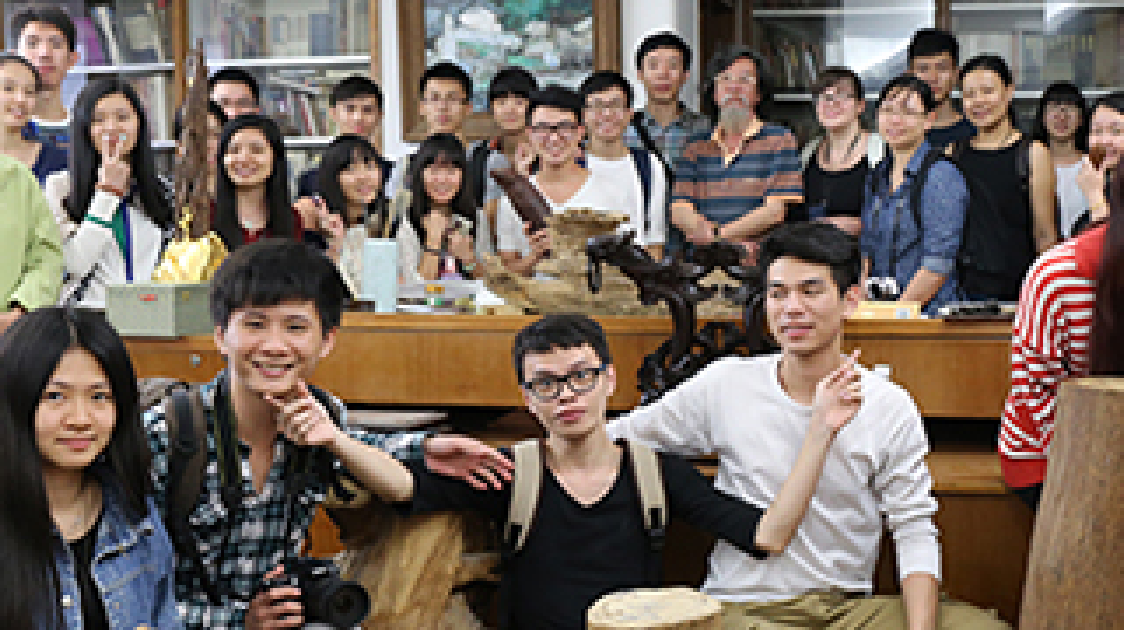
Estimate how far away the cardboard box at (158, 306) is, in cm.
339.3
